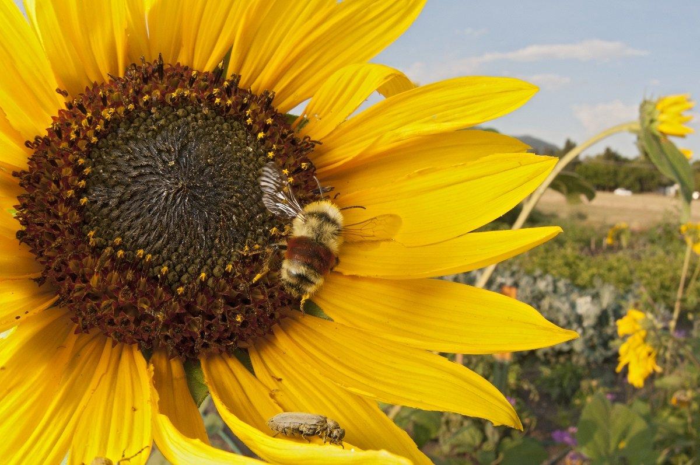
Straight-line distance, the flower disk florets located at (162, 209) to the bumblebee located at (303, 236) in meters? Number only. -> 0.022
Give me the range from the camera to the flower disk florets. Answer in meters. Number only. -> 0.146
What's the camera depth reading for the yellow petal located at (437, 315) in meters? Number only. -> 0.150
